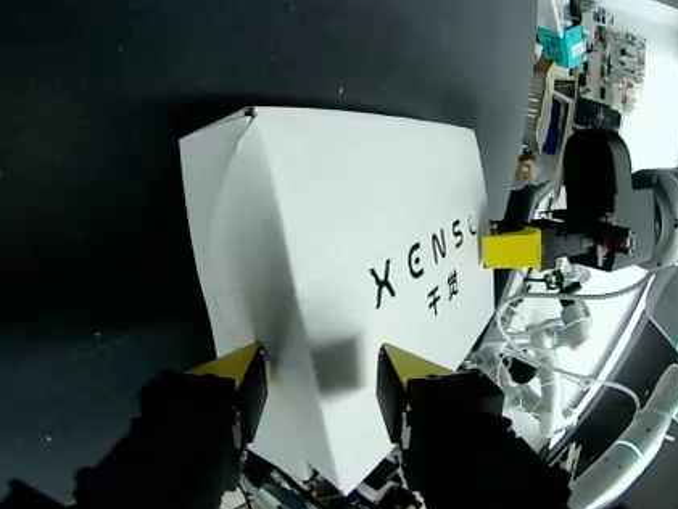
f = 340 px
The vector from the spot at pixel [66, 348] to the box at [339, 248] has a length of 11.4 centimeters.
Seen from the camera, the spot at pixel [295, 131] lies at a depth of 8.9 centimeters.
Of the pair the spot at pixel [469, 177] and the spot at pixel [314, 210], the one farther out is the spot at pixel [469, 177].
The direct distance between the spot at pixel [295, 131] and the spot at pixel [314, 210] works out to 2.3 centimeters.
